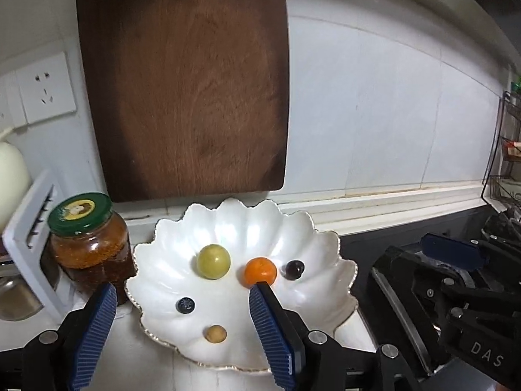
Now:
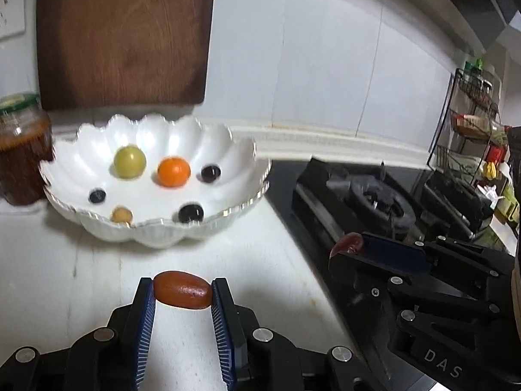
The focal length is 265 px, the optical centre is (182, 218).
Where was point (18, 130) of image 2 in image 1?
[95, 246]
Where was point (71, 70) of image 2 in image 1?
[139, 159]
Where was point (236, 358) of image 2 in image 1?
on the gripper
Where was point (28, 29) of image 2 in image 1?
[81, 109]
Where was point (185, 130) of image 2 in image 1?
[265, 218]
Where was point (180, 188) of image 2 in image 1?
hidden
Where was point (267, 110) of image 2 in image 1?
[341, 181]
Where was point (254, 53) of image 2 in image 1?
[329, 123]
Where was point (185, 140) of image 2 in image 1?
[266, 229]
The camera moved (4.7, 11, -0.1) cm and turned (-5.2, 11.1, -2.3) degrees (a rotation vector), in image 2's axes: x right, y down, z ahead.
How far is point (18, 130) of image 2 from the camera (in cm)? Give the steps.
Match in image 1: (95, 246)
Lens distortion: too large to triangulate
Estimated depth ≈ 26.6 cm
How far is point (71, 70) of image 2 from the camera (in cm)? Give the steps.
Match in image 1: (139, 159)
Lens distortion: too large to triangulate
Estimated depth ≈ 33.2 cm
